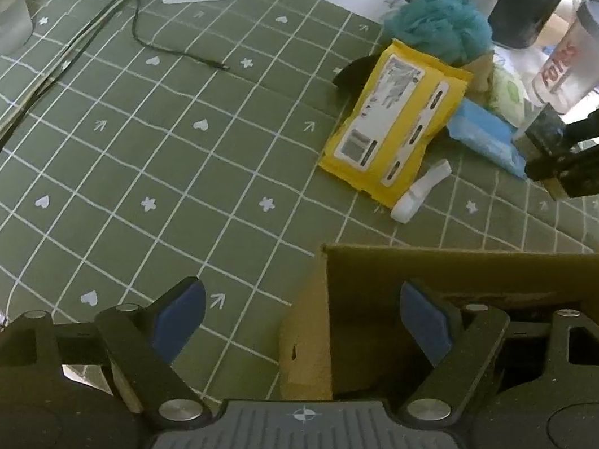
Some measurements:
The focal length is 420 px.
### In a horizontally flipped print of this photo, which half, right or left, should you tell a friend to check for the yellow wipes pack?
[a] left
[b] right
a

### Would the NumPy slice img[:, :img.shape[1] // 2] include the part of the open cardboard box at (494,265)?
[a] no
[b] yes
a

